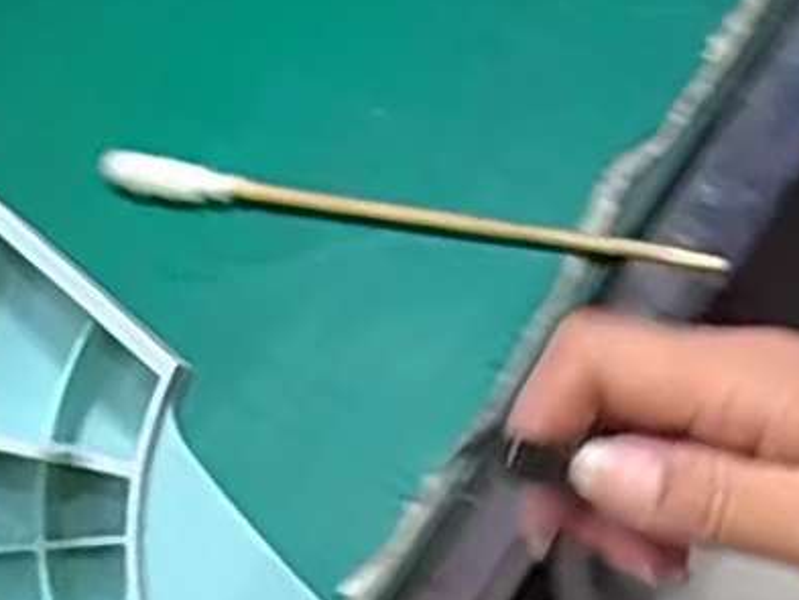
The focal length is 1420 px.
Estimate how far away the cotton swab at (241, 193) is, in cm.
49.2
